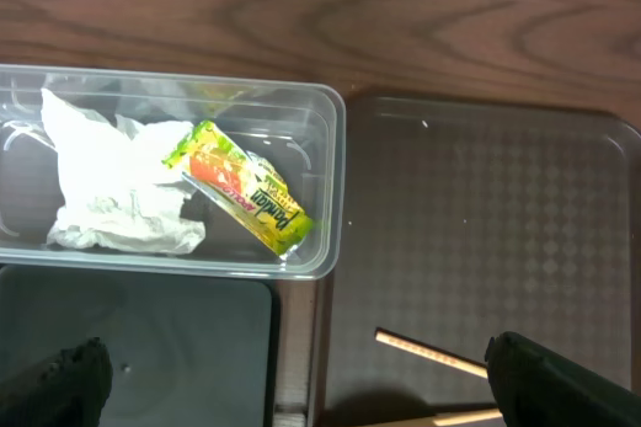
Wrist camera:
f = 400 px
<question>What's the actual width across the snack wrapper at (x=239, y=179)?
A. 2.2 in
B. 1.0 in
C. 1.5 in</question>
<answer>A</answer>
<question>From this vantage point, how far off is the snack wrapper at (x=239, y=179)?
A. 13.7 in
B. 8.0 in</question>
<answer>A</answer>
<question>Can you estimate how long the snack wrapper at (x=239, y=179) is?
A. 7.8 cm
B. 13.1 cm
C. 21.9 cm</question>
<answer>B</answer>
